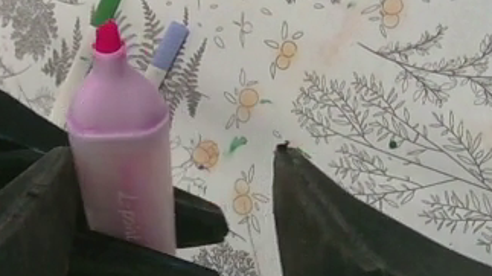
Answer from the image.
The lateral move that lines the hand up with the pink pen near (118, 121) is 1.3 centimetres left.
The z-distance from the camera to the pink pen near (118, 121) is 13.2 centimetres.
